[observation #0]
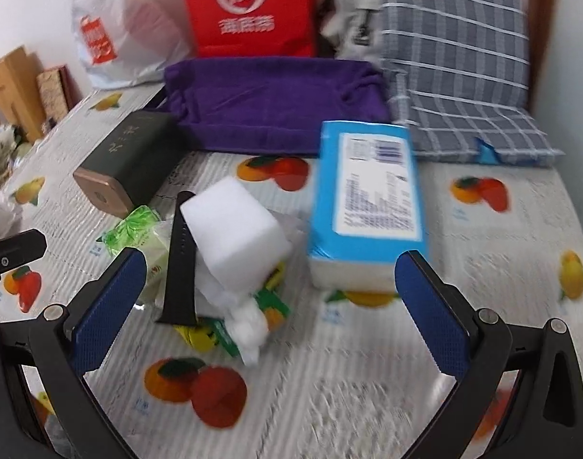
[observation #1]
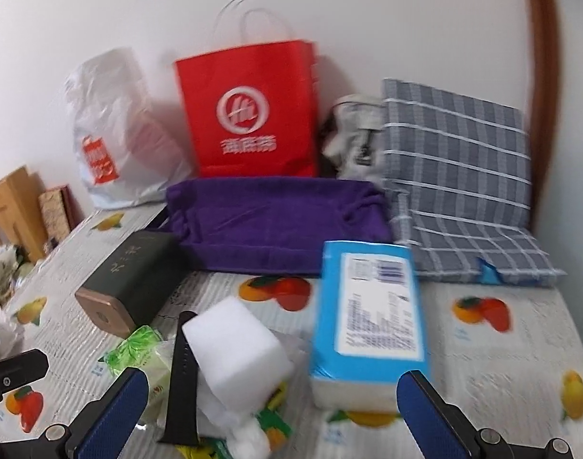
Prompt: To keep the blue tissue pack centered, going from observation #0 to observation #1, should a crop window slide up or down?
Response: down

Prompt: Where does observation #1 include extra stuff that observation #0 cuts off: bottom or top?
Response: top

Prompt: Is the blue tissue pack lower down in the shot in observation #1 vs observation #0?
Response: yes

